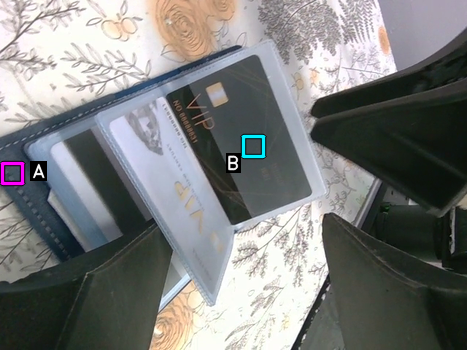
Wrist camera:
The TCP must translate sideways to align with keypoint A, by 0.09 m to the left.
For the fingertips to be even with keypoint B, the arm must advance 0.04 m.
